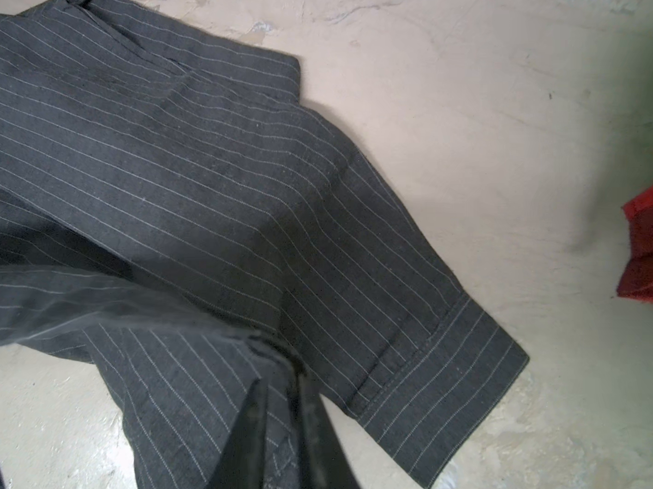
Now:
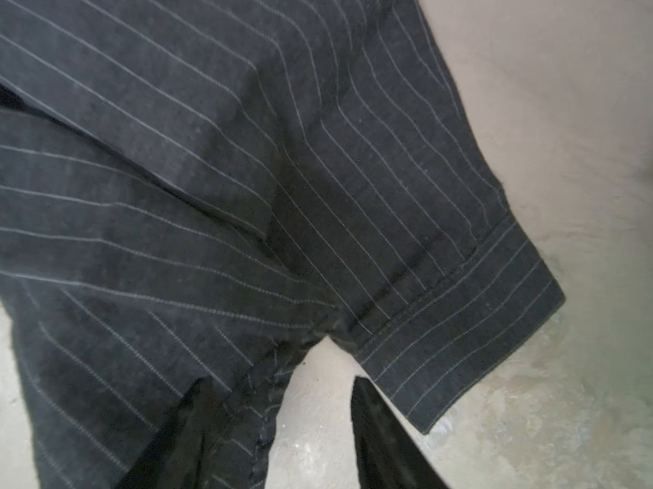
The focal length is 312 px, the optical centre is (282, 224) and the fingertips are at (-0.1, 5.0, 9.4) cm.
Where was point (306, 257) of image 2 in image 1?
[311, 343]
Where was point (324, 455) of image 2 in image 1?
out of view
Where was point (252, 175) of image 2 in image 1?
[263, 291]
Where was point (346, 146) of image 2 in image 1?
[331, 258]
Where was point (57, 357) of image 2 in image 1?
[159, 419]
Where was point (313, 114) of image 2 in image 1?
[305, 239]
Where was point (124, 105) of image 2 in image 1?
[186, 262]
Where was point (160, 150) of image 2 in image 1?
[206, 286]
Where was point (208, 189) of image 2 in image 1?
[235, 305]
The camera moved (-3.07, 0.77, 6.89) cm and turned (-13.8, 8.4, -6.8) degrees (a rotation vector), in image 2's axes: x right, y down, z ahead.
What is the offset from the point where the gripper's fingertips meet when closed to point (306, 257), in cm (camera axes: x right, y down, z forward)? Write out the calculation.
Same point in image 1: (311, 343)
Lens distortion: small
With the camera's turn undone = (311, 343) rotated by (13.8, -8.4, 6.8) degrees = (256, 263)
Parallax in x = 256 − 306 = -50 px
Pixels from centre = 256 − 282 = -26 px
Depth = (focal length × move right − pixels from centre × move ahead) / parallax = (312 × (-3.07) − (-26) × 6.89) / (-50) = (-957.84 − (-179.14)) / (-50) = -778.7 / (-50) = 15.6 cm
Right of the camera = (x − centre x) × depth / focal length = (306 − 282) × 15.6 / 312 = 1.2 cm
Down from the camera = (y − centre y) × depth / focal length = (257 − 224) × 15.6 / 312 = 1.6 cm
From the fingertips = (right, down, depth) − fingertips = (1.2, 1.6, 15.6) − (-0.1, 5.0, 9.4) = (1.3, -3.4, 6.2) cm
Between the fingers? no
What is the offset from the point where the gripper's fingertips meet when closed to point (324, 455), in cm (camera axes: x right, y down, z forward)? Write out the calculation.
Same point in image 1: out of view, so can't triangulate
Depth by eye ≈ 15.9 cm
Right of the camera ≈ 2.1 cm
Down from the camera ≈ 11.1 cm
From the fingertips = (right, down, depth) − fingertips = (2.1, 11.1, 15.9) − (-0.1, 5.0, 9.4) = (2.2, 6.1, 6.5) cm
Between the fingers? no
